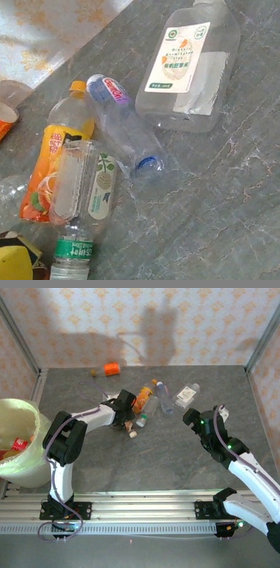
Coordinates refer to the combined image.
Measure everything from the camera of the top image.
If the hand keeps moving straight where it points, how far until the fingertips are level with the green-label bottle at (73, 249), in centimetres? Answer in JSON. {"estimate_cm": 17.6}
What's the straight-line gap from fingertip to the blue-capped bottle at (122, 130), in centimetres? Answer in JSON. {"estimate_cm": 25.7}
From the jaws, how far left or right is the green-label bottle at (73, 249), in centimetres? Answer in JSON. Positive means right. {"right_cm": -11.5}
